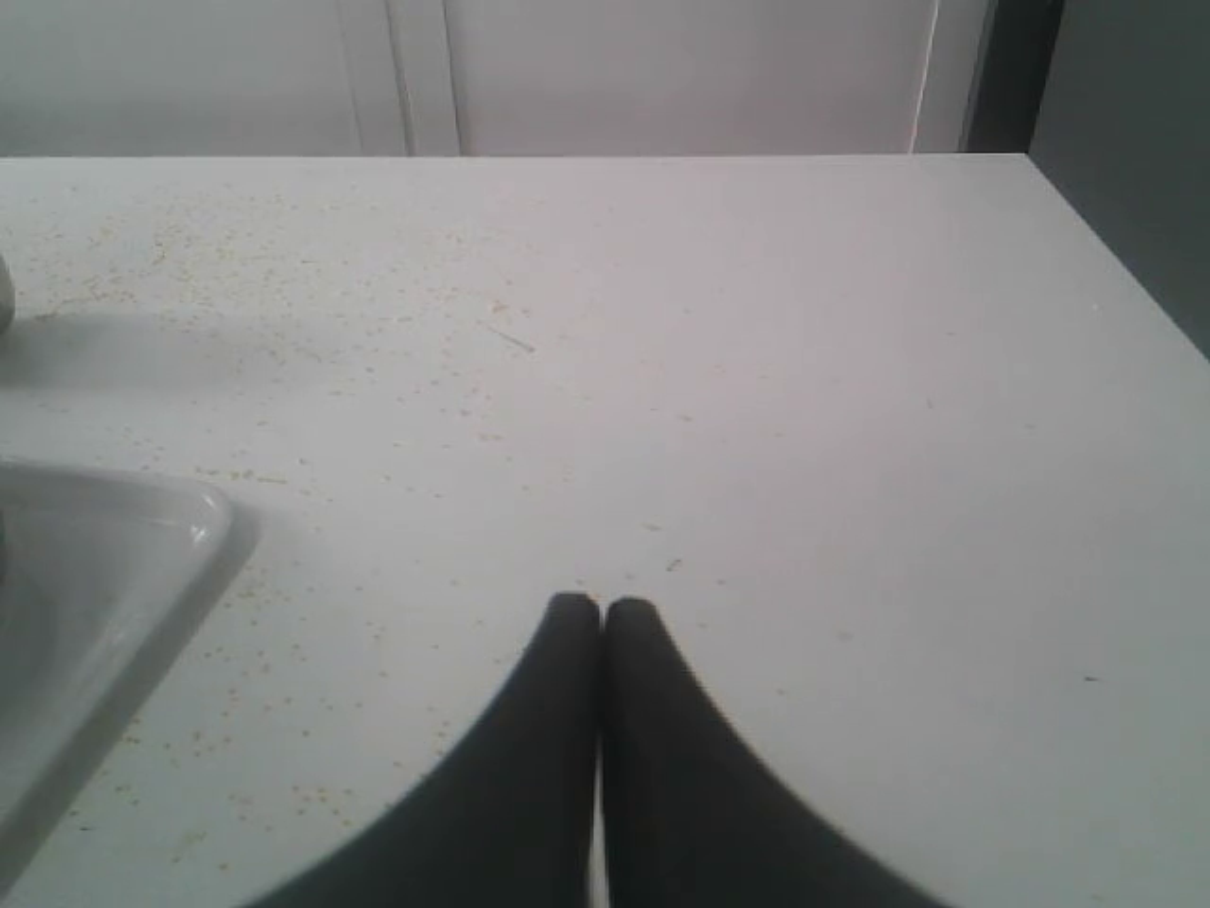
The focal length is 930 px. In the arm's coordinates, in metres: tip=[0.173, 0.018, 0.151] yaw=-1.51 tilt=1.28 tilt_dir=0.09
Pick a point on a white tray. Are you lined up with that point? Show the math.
White tray: at (114, 566)
Going straight down, the gripper lands: below the picture
Offset right in the picture: about -0.197 m
Offset up in the picture: about 0.177 m
Picture right, in the arm's axes = (cos(yaw), sin(yaw)) = (cos(-1.51), sin(-1.51)) = (0.061, -0.998)
Picture up, in the arm's axes = (-sin(yaw), cos(yaw)) = (0.998, 0.061)
Move = offset right * picture right + offset up * picture up = -0.197 * (0.061, -0.998) + 0.177 * (0.998, 0.061) = (0.165, 0.207) m
New position = tip + move = (0.173, 0.018) + (0.165, 0.207) = (0.338, 0.225) m
Length of the move = sqrt(0.165^2 + 0.207^2) = 0.265 m
Lined up (within 0.02 m)? 0.265 >= 0.02, so no
